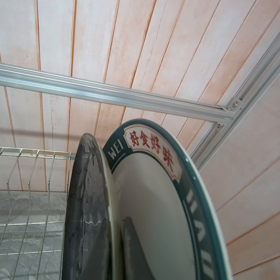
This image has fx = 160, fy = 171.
<question>closest to cam between the surface at (223, 202) and the surface at (124, 81)?</question>
<answer>the surface at (124, 81)</answer>
<question>Report the depth value at the surface at (249, 122).</question>
<answer>~17.5 inches</answer>
<question>Let me know the depth of the surface at (143, 64).</question>
<answer>~13.9 inches</answer>
<question>depth of the surface at (38, 215)</question>
<answer>~17.0 inches</answer>
<question>Does the surface at (209, 91) appear closer to the camera than the surface at (128, 22) in this picture?</question>
<answer>no</answer>
<question>Roughly how far is the surface at (209, 91) from the surface at (124, 81) in the actual scene?</question>
<answer>~8.8 inches</answer>
